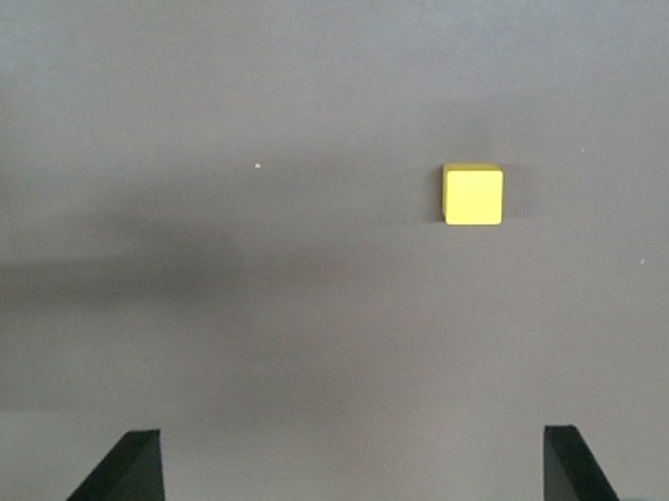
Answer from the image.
The side offset from the fingertips to the cube works out to 8 centimetres right.
Along where the gripper points, the separation between its tips and the cube is 42 centimetres.
